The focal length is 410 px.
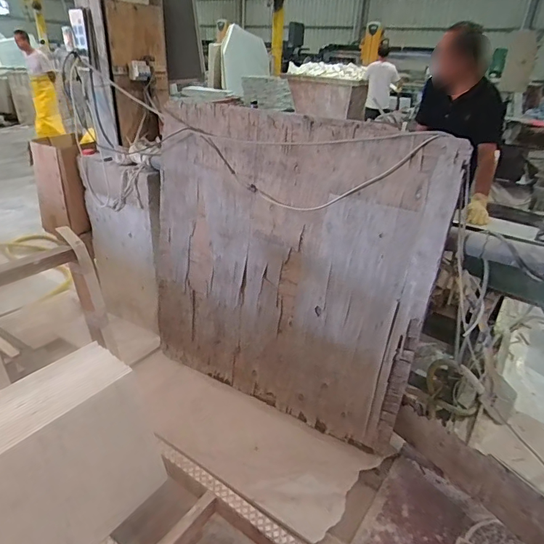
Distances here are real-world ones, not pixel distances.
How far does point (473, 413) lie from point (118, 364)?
59.56 inches

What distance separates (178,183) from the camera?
1.712 m

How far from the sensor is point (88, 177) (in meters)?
1.976

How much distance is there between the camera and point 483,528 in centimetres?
134.7

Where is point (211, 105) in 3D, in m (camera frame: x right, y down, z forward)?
(-0.225, -0.619, 1.553)

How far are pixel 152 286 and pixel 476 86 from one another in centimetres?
173.7

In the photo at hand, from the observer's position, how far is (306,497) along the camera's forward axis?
143.5 centimetres

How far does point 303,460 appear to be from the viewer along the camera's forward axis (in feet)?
5.094

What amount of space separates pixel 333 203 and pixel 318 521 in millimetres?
1065

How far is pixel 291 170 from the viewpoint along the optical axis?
1.471m

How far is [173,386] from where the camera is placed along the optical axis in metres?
1.609

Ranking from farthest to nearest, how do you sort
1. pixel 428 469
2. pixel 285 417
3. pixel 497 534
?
1. pixel 285 417
2. pixel 428 469
3. pixel 497 534

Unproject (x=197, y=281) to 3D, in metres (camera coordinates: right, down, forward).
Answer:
(-0.328, 0.042, 1.811)

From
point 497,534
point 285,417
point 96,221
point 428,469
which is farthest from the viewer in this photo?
point 96,221

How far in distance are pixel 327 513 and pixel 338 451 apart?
25.6 centimetres

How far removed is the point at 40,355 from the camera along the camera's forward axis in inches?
79.71

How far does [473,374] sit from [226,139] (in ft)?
4.232

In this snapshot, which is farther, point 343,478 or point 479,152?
point 479,152

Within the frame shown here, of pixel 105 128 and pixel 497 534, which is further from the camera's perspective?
pixel 105 128

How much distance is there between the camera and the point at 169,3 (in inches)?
74.82

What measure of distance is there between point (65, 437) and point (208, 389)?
708 mm

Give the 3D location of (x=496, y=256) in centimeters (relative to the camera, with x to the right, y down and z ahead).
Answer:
(67.7, -4.8, 125.6)

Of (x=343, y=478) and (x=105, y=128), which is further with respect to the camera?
(x=105, y=128)
